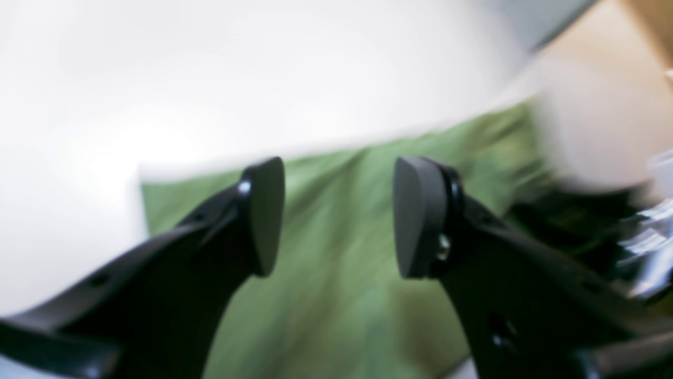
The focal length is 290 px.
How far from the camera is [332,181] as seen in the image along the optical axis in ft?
0.72

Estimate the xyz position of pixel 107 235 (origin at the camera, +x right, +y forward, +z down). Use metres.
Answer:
(-0.124, 0.150, 0.022)

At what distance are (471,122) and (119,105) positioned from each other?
29.1cm

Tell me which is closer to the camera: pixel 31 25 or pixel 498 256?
pixel 498 256

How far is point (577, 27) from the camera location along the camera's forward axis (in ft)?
1.41

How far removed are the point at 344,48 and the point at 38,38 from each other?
0.677 ft

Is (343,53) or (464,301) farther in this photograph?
(343,53)

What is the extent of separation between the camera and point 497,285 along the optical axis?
7.0 cm

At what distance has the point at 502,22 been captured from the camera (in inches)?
14.32

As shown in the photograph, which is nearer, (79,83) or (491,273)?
(491,273)

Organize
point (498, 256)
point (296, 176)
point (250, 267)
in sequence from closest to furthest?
point (498, 256) < point (250, 267) < point (296, 176)

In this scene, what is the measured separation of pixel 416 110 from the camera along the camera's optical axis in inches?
10.40

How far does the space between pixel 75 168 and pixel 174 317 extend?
14.5 cm

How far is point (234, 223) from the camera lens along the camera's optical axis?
0.08 meters

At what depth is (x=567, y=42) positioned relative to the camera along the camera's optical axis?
405 millimetres

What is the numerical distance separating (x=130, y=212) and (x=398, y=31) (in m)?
0.28

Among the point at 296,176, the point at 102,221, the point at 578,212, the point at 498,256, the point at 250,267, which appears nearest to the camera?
the point at 498,256

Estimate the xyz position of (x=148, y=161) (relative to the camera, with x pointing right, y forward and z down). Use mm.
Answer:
(-115, 168, -18)

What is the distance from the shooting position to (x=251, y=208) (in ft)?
0.28

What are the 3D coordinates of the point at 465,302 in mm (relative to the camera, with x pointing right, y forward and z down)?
(36, 83, 32)

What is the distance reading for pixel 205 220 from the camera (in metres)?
0.08

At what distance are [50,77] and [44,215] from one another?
0.08 m
